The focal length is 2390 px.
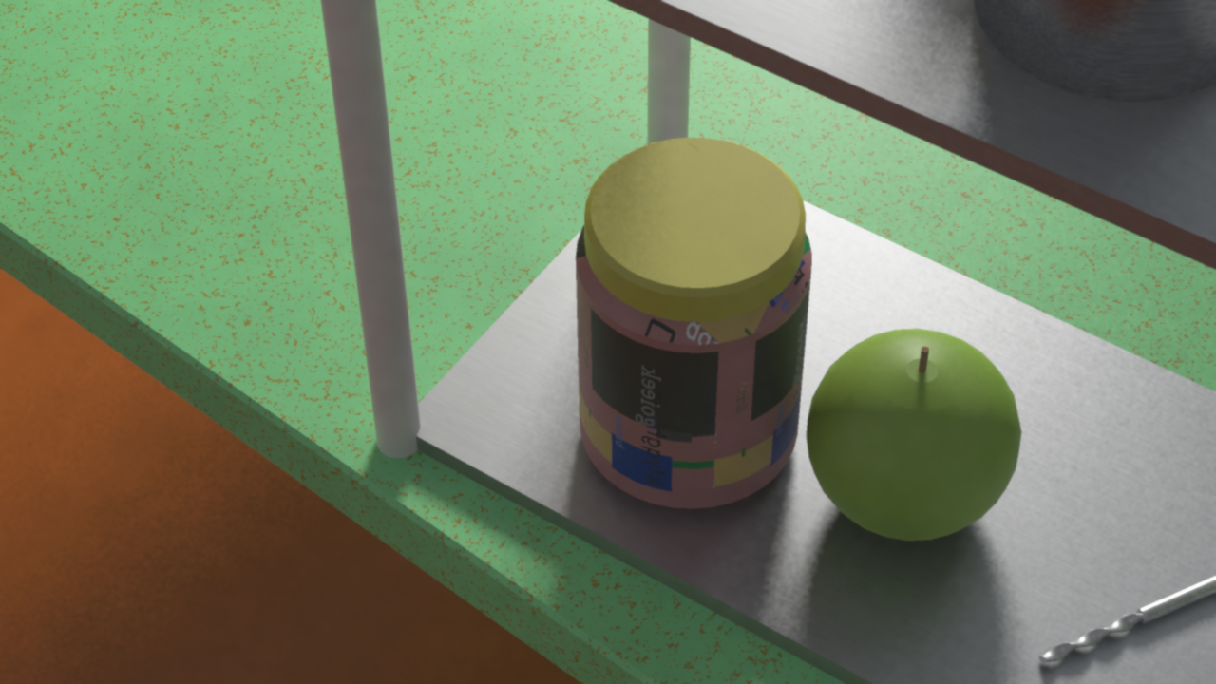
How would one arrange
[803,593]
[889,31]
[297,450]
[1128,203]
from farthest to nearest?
[297,450]
[803,593]
[889,31]
[1128,203]

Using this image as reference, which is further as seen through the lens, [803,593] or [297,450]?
[297,450]

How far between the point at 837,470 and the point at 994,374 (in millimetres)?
59

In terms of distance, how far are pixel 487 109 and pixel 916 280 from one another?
0.185m

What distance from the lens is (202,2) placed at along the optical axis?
97.1 centimetres

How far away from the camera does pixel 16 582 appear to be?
60.00 inches

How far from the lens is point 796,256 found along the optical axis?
72.5 centimetres

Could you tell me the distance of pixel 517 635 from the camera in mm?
801

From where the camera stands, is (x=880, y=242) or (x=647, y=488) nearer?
(x=647, y=488)

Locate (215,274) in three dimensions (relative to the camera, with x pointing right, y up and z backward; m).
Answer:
(-0.143, 0.025, -0.873)

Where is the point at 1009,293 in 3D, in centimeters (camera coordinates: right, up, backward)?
(14.5, 1.8, -86.4)

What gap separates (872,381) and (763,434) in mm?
42

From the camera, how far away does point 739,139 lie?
3.009 ft

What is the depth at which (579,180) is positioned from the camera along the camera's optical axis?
90.3 centimetres

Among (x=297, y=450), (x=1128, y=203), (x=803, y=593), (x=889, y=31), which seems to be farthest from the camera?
(x=297, y=450)

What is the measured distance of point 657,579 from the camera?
30.76 inches

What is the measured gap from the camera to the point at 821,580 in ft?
2.534

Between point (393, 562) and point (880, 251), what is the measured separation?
727mm

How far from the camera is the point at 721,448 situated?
0.762m

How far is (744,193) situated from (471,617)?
80.9 centimetres

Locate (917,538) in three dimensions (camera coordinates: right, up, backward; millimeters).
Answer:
(98, -62, -763)

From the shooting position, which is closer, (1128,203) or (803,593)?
(1128,203)

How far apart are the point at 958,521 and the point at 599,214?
14.9 cm
